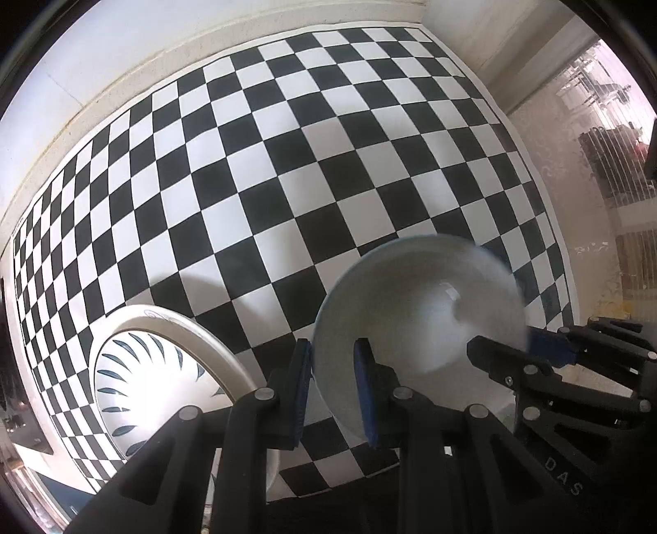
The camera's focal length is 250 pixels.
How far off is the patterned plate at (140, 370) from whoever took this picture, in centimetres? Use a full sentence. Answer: The estimated depth of the patterned plate at (140, 370) from the camera is 15.7 cm.
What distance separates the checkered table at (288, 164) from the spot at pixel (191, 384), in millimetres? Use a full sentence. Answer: The segment joining the checkered table at (288, 164) and the spot at pixel (191, 384) has a length of 195 mm.
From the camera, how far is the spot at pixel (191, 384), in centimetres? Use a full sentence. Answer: From the viewpoint of this photo, the spot at pixel (191, 384) is 16.4 cm away.
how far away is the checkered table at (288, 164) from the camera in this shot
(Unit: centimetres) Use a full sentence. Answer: The range from the camera to the checkered table at (288, 164) is 19.2 cm.
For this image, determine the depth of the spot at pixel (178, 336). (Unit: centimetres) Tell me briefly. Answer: The spot at pixel (178, 336) sits 14.5 cm from the camera.
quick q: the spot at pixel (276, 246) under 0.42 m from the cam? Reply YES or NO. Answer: YES
